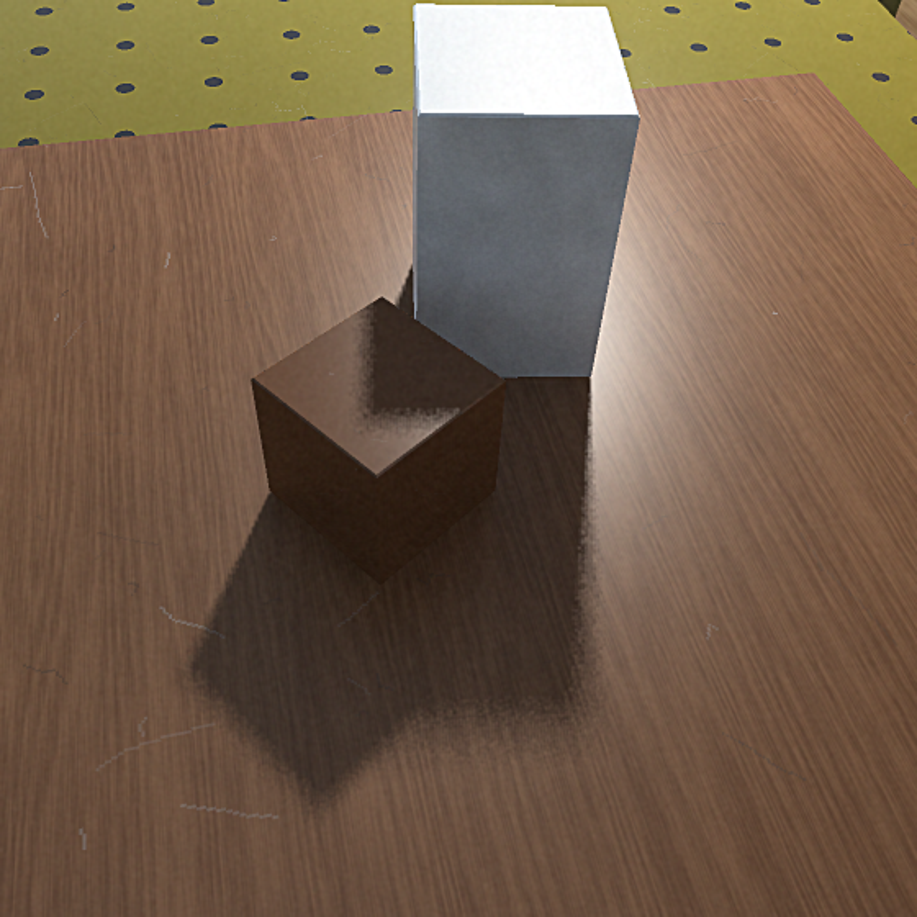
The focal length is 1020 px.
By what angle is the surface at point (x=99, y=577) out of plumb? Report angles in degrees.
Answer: 90
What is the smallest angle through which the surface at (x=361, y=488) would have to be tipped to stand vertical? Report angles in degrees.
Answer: 0
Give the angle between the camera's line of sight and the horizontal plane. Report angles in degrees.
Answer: 49
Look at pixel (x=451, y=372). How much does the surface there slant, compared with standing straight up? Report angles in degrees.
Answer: 90
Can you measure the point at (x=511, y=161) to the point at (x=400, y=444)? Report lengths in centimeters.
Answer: 8.3
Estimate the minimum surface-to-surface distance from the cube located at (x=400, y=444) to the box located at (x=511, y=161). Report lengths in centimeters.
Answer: 1.7
